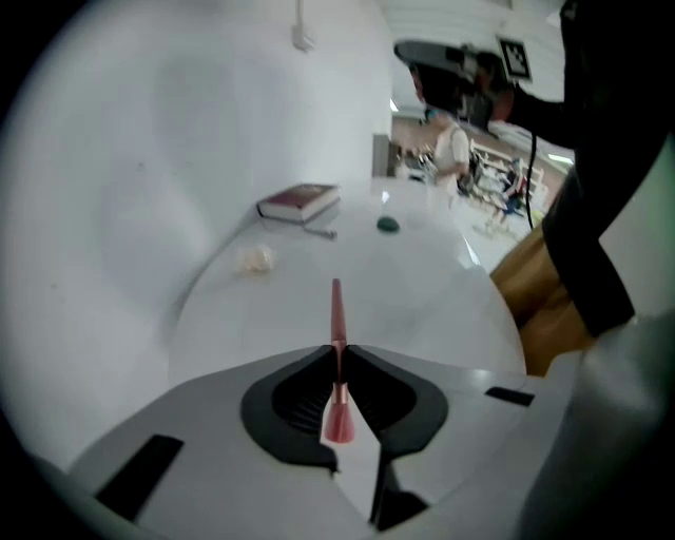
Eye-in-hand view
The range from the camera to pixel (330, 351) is 9.7 centimeters.
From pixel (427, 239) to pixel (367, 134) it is 117.7 centimeters.
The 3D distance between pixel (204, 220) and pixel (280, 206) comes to 18.1 centimeters.
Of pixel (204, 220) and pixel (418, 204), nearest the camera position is pixel (204, 220).
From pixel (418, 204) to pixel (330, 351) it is 60.2 centimeters.
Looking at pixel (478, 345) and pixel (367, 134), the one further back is pixel (367, 134).
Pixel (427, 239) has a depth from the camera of 33.4 centimeters.
